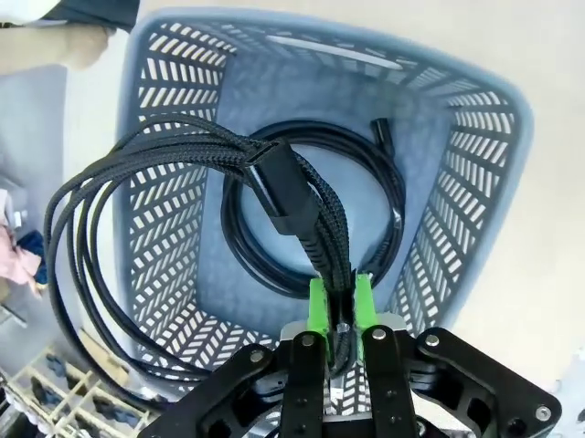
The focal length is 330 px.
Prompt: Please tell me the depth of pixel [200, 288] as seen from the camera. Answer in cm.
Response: Depth: 36.0 cm.

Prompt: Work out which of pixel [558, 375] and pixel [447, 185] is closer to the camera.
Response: Pixel [447, 185], I think.

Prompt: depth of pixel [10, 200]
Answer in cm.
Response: Somewhere near 156.6 cm.

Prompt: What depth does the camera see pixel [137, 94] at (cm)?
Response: It's roughly 17.6 cm from the lens.

